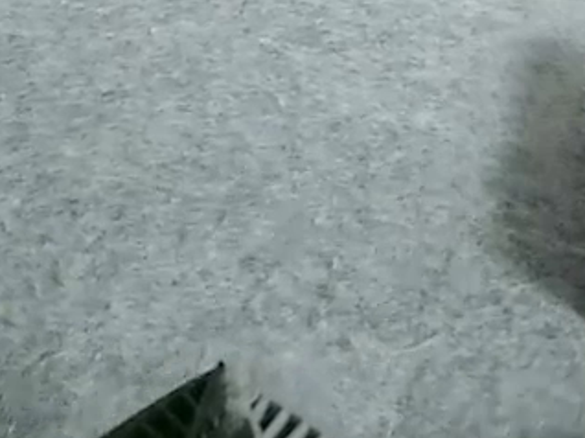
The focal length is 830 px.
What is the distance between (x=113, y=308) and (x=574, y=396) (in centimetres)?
14.9

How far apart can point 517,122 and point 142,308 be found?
0.603 ft

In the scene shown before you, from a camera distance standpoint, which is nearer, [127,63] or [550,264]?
[550,264]

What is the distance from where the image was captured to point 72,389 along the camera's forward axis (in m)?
0.244

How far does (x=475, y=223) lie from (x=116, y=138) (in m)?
0.142

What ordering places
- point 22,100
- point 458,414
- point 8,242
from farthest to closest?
point 22,100 → point 8,242 → point 458,414

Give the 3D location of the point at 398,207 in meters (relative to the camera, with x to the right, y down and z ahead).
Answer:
(0.040, -0.004, 0.314)

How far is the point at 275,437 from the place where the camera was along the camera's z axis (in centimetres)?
11.2

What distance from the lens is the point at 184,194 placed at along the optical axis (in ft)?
1.008

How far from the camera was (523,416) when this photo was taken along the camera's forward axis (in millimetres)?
254

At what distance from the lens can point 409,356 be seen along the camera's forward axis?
0.266 m

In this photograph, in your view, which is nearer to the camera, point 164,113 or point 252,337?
point 252,337

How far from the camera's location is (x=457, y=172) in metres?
0.331

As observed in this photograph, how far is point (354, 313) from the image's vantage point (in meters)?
0.275

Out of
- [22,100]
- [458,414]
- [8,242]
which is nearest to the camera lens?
[458,414]

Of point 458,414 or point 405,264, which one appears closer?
point 458,414

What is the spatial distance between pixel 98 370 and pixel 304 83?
0.548ft

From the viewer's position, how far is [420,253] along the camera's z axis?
0.978ft

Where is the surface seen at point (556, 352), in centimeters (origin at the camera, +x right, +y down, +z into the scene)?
(8.6, 4.4, 27.2)

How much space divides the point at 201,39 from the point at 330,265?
0.142m

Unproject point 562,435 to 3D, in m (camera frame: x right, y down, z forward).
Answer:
(0.081, 0.065, 0.250)

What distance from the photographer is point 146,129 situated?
33.1 cm

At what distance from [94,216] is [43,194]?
22 millimetres
